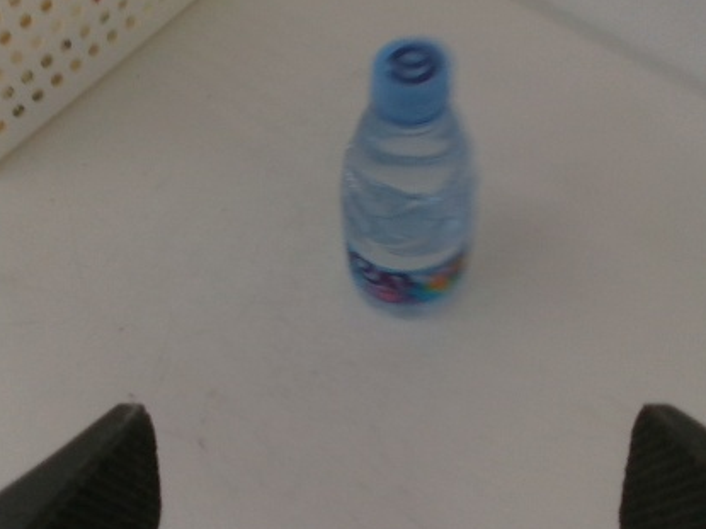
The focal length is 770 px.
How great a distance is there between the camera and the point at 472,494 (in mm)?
376

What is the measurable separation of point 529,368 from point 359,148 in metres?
0.16

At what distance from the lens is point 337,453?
390 millimetres

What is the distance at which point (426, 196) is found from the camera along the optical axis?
31.7cm

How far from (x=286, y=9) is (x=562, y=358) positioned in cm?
31.1

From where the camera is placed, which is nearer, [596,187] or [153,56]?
[596,187]

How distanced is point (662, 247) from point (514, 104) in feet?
0.43

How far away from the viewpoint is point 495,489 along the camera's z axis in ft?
1.24

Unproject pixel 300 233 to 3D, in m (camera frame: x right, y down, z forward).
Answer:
(-0.031, -0.018, 0.455)

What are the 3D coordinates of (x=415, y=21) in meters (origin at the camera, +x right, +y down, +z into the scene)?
(0.044, -0.169, 0.534)

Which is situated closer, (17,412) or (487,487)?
(487,487)

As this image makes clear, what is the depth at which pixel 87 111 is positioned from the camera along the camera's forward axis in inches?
20.02

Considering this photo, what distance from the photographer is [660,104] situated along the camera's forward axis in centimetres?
48.6

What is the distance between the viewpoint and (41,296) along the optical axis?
1.457 ft

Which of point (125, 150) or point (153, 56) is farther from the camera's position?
point (153, 56)

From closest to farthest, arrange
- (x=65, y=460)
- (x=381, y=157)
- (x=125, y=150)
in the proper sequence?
(x=65, y=460), (x=381, y=157), (x=125, y=150)

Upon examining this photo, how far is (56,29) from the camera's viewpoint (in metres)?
0.46

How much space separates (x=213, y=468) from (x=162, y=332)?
8.4 centimetres

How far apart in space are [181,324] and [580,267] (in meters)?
0.23

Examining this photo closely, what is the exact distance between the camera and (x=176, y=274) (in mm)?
446

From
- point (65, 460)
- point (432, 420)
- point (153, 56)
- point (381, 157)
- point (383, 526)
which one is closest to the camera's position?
point (65, 460)

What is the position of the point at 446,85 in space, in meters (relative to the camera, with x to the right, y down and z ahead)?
(0.035, -0.066, 0.286)

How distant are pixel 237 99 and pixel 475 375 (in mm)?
241
